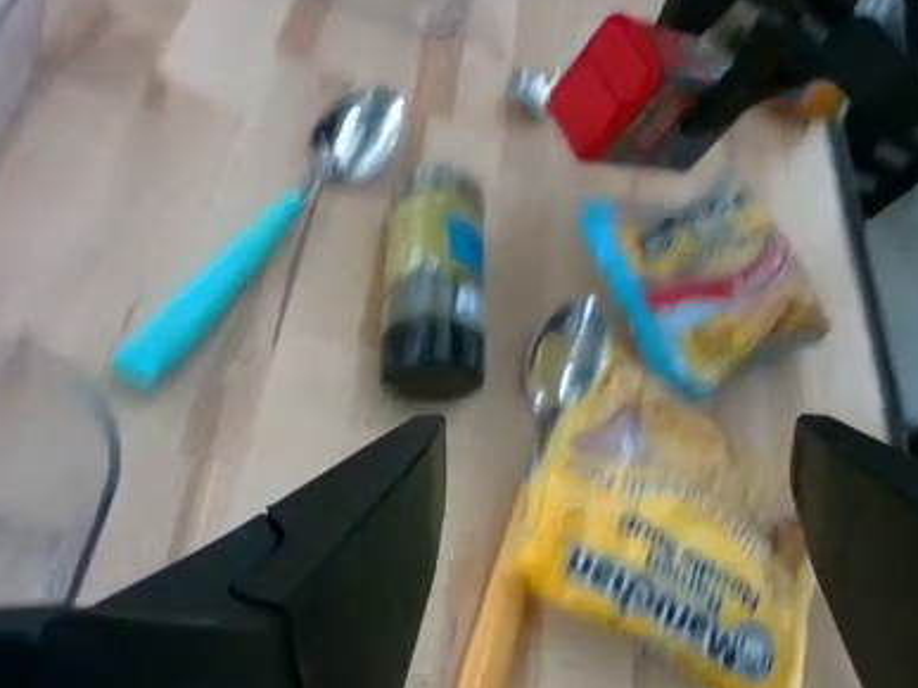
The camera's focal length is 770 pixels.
Q: Is the teal handle closer to the left or right edge of the photo?
A. right
B. left
A: B
Q: Measuring horizontal pixel position from the image's left edge, is the teal handle farther from that edge than the ramen packet seen at x=658, y=542?
A. no
B. yes
A: A
